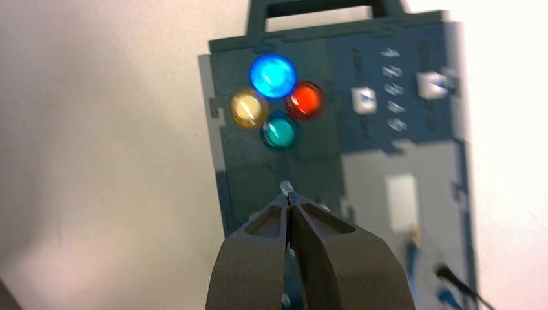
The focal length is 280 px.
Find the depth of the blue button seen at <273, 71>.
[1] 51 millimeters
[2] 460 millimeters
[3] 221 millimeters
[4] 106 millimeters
[3] 221 millimeters
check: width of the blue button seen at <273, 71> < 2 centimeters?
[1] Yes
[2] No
[2] No
